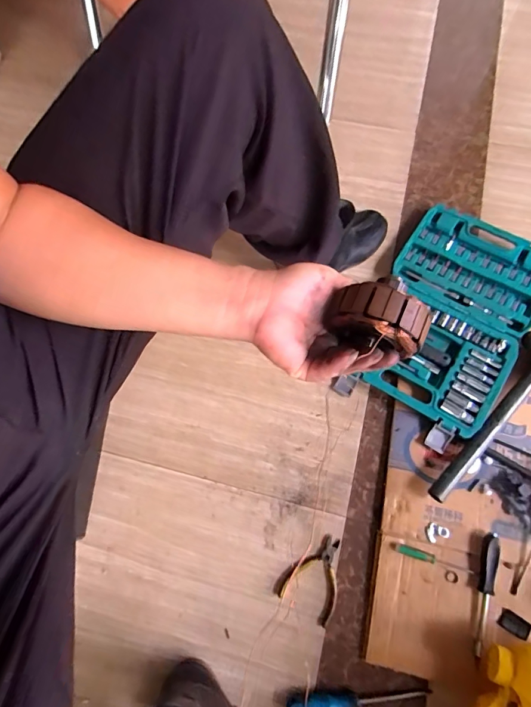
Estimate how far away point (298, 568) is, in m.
0.613
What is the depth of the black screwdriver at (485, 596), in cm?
57.8
